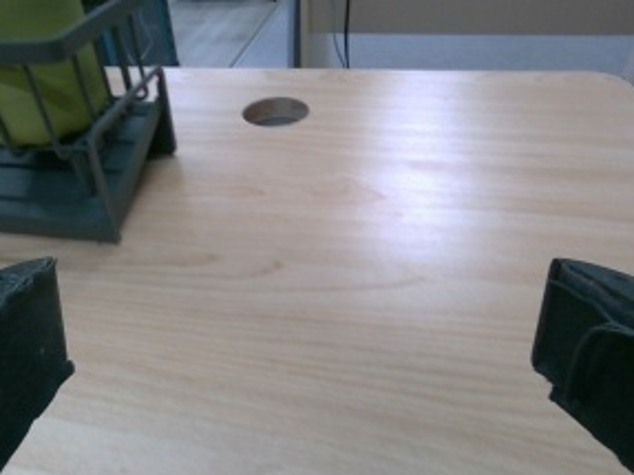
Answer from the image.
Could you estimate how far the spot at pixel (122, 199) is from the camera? 25cm
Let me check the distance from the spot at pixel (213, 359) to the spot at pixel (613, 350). 15cm
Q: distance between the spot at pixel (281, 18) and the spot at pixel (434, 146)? 264cm
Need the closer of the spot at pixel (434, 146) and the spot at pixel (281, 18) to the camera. The spot at pixel (434, 146)
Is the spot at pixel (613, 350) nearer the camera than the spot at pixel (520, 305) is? Yes
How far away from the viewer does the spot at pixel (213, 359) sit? 19cm
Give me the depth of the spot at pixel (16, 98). 20cm
